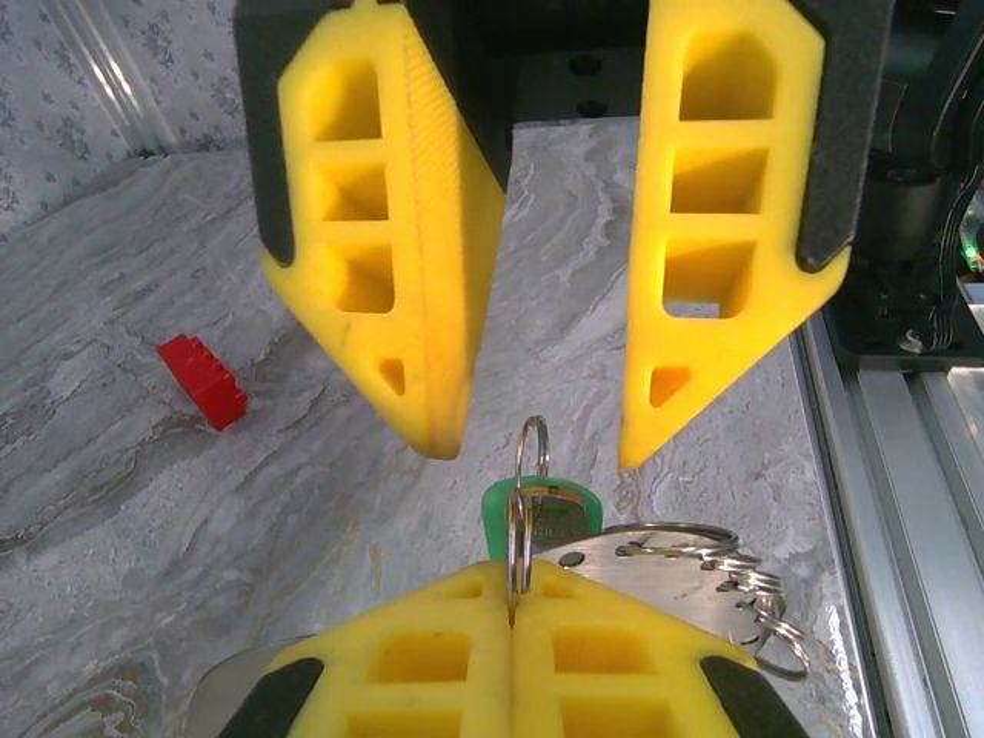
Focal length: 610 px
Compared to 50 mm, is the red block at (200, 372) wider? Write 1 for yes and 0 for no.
0
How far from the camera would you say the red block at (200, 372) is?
34.8 cm
